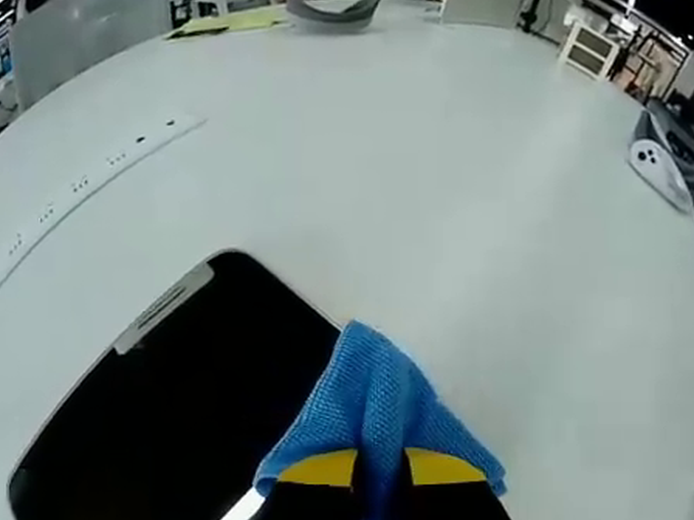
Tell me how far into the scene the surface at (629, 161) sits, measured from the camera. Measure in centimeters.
Looks like 35.5 centimeters.

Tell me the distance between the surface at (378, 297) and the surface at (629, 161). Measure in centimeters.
Roughly 49.4 centimeters in a straight line.

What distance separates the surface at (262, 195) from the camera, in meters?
I'd estimate 0.217 meters.

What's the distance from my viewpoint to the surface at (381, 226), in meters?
Its depth is about 0.207 meters.

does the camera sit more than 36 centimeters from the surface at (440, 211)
No.

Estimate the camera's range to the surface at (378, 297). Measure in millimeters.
176 millimeters from the camera.

